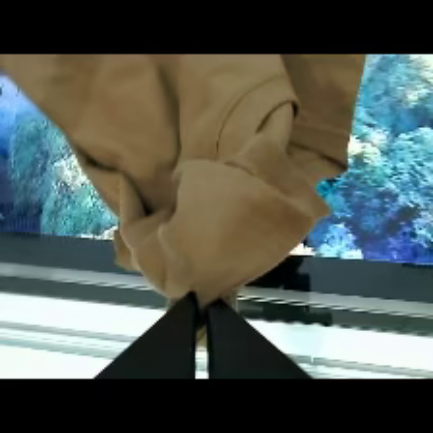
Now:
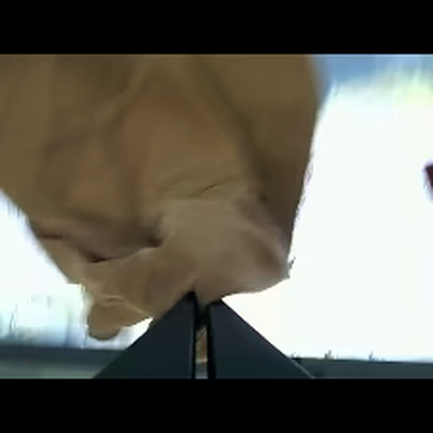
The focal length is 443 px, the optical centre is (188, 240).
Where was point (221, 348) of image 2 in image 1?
on the gripper
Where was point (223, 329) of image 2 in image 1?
on the gripper
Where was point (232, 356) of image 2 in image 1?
on the gripper
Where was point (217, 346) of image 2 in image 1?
on the gripper
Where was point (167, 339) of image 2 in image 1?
on the gripper
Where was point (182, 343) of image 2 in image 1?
on the gripper
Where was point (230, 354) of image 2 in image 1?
on the gripper
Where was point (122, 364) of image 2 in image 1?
on the gripper
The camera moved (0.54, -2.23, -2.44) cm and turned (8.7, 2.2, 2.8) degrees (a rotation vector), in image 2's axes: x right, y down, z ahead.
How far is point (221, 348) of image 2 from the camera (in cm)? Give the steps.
Match in image 1: it moves with the camera, so can't triangulate
Depth by eye ≈ 12.2 cm
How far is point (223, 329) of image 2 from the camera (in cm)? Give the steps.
Match in image 1: it moves with the camera, so can't triangulate
Depth by eye ≈ 13.0 cm
